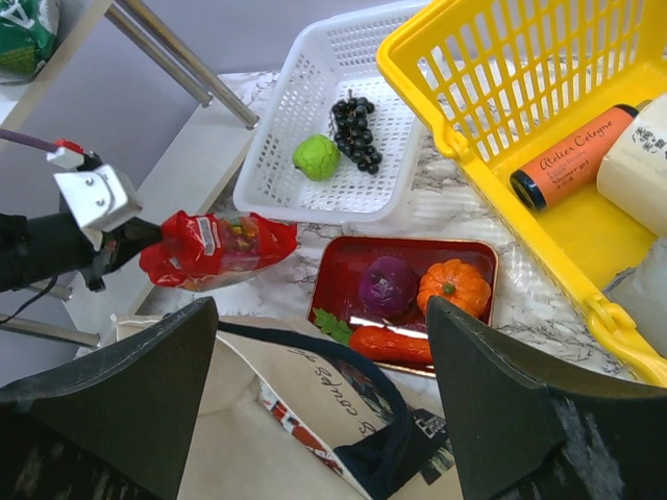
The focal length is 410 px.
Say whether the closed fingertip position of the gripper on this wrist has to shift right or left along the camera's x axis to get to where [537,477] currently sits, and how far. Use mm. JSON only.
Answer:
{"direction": "right", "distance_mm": 41}

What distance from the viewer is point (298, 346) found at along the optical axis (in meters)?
0.374

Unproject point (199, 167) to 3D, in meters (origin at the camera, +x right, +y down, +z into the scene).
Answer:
(-0.246, -0.153, 0.735)

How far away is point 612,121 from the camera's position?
42.9 cm

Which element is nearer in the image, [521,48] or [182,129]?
[521,48]

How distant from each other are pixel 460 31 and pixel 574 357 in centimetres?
34.4

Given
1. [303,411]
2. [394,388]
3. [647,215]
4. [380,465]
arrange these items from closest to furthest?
[380,465] → [303,411] → [394,388] → [647,215]

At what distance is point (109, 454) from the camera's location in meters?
0.079

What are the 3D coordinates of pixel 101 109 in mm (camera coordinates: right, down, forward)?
(-460, -279, 794)

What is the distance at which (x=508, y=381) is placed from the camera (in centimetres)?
7.9

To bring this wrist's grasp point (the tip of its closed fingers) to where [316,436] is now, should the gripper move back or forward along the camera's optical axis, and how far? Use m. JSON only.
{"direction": "forward", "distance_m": 0.091}

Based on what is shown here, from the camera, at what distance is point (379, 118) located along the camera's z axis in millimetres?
660

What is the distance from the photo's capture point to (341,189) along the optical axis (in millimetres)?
639

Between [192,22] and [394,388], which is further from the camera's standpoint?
[192,22]

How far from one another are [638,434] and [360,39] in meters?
0.708

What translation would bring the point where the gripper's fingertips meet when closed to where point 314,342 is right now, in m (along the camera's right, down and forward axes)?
(-0.015, 0.065, 0.236)

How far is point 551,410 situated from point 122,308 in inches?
29.56

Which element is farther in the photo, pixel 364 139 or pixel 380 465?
pixel 364 139

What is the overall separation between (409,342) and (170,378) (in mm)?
398

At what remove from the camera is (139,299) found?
691 mm

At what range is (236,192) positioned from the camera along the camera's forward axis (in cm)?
60.0

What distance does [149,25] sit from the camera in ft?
1.739

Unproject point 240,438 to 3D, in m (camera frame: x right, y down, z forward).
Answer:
(-0.116, 0.225, 0.492)

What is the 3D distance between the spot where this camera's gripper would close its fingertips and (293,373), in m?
0.169

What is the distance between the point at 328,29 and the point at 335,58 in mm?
51

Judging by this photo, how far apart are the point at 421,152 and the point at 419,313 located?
0.242m

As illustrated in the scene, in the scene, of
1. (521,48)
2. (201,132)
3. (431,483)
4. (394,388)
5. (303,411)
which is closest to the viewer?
(303,411)
